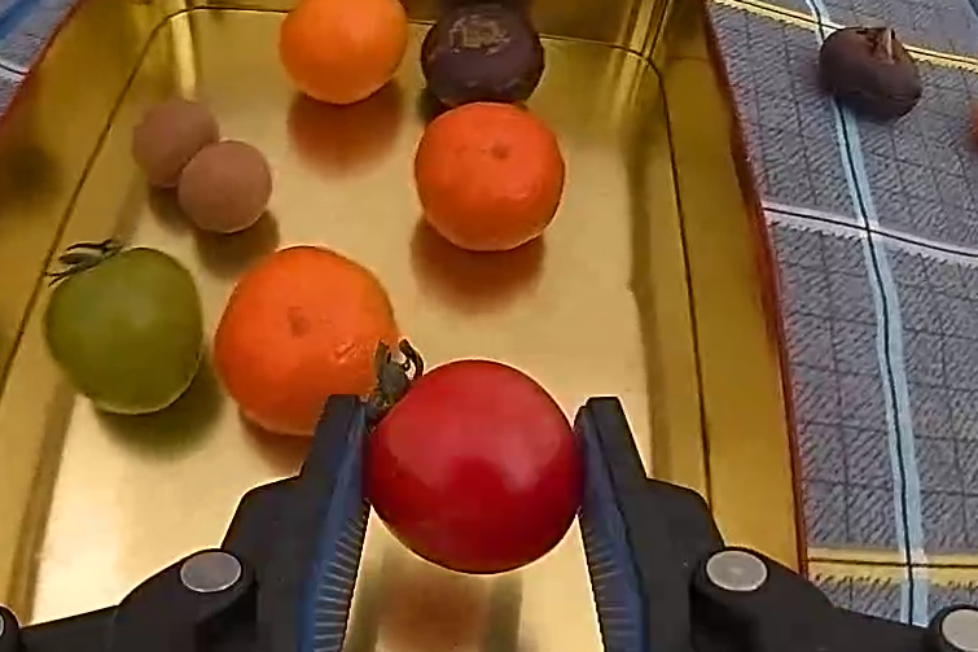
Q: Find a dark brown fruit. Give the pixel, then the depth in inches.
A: (482, 53), 9.2 inches
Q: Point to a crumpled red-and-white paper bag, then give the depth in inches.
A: I don't see the crumpled red-and-white paper bag anywhere in the frame.
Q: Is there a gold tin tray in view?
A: Yes.
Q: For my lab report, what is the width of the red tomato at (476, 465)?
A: I'd estimate 1.2 inches.
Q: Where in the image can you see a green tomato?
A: (122, 329)
